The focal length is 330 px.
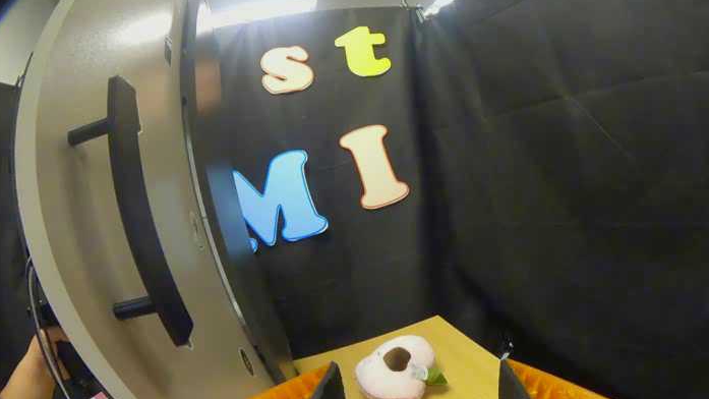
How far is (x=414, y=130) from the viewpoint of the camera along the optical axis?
1.096 meters

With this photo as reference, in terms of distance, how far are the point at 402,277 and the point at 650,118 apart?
879mm

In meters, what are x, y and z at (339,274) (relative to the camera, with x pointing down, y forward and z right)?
(0.262, 0.991, -0.052)

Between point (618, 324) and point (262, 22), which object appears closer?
point (618, 324)

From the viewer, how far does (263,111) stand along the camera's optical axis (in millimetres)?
1026

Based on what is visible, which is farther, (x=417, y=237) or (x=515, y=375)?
(x=417, y=237)

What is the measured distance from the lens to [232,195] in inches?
24.10

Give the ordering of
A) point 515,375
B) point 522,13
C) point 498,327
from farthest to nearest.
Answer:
point 498,327 → point 522,13 → point 515,375

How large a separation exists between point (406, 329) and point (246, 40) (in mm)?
1265

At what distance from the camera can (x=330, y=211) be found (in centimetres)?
101.6

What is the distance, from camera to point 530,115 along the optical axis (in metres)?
0.735

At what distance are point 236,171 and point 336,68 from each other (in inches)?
20.97

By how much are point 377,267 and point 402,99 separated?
66.7cm

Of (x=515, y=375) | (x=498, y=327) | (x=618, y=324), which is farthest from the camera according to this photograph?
(x=498, y=327)

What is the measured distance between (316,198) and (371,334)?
52.7cm

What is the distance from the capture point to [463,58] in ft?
3.096

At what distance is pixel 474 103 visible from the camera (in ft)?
3.021

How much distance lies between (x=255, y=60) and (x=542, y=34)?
3.051 feet

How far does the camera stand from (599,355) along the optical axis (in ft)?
1.820

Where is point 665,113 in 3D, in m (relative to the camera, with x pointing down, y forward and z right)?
(-0.216, 0.395, 0.591)

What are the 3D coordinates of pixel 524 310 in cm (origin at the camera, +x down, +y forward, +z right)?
(37.0, 80.0, 48.6)

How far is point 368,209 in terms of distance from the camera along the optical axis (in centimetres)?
103.5

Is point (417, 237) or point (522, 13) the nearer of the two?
point (522, 13)
